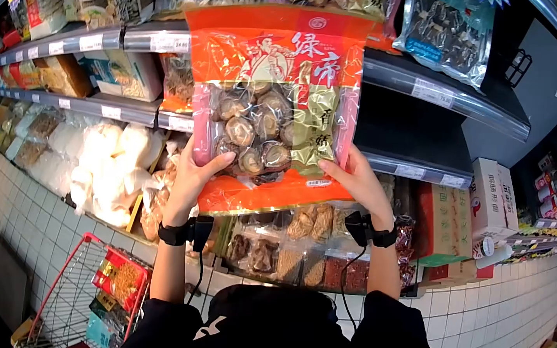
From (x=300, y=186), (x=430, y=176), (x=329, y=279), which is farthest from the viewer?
(x=329, y=279)

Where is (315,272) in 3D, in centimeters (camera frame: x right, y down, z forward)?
(12.4, 33.2, 74.7)

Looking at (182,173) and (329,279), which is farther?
(329,279)

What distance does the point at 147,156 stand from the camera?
0.795 metres

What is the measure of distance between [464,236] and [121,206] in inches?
52.03

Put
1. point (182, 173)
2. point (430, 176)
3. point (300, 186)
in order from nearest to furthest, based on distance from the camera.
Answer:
1. point (182, 173)
2. point (300, 186)
3. point (430, 176)

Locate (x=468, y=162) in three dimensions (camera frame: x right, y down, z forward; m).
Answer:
(0.654, -0.020, 0.633)

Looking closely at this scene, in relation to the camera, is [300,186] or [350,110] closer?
[350,110]

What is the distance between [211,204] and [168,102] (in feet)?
1.305

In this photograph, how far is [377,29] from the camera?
35.7 centimetres

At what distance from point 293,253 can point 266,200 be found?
1.543 feet

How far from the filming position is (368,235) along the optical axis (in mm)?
396

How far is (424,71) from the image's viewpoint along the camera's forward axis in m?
0.342

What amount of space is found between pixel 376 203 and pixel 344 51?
236 mm

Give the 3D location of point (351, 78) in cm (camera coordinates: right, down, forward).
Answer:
(11.2, -14.3, 33.1)

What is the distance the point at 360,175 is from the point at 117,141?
83.3 cm

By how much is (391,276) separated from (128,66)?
0.787 meters

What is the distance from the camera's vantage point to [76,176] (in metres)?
0.686

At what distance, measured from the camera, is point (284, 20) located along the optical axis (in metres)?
0.297

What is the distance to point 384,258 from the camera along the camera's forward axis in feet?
1.267

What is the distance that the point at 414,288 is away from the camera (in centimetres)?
68.2

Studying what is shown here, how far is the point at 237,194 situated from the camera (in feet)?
1.230

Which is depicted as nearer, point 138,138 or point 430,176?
point 430,176
